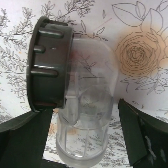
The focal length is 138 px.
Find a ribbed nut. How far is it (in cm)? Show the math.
Pixel: (46, 66)
Edges: (27, 62), (68, 66)
Span in the image = sqrt((68 - 27)**2 + (66 - 62)**2) = 41 px
Real span ~ 2.4 cm
Depth = focal length * real span / span in the image = 138 * 2.4 / 41 = 8.1 cm
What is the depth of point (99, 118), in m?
0.15
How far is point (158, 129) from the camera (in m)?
0.07
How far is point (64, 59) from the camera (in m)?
0.08
